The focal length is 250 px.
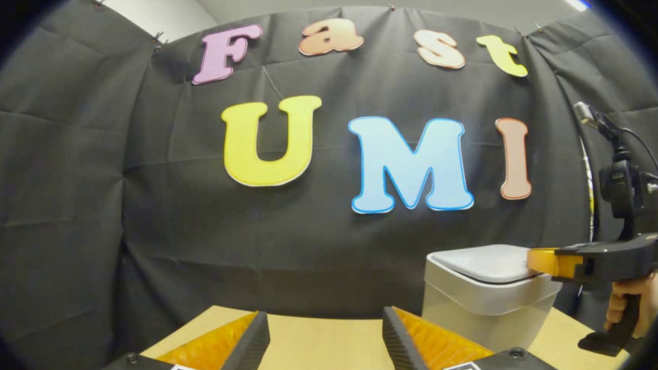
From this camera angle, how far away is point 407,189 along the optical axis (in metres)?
0.747

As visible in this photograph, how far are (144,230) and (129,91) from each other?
847 mm

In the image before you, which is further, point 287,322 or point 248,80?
point 248,80

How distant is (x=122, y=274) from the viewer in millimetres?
739

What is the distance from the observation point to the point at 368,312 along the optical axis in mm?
716

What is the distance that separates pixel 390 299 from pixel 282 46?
120.4cm

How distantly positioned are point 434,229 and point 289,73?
82.8 cm

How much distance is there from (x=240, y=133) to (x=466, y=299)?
84.5 cm

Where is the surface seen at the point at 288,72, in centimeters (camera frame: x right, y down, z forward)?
(-15.1, -50.9, 86.8)

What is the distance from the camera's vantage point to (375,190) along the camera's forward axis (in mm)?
755

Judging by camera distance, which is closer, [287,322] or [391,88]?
[287,322]

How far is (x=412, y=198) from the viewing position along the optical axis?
74.3 centimetres

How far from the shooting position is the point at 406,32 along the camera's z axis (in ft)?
2.836

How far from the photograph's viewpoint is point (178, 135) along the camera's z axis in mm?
858

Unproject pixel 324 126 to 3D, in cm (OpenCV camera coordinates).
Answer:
(-1.5, -22.8, 81.1)

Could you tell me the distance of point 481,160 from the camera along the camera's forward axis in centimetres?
76.4
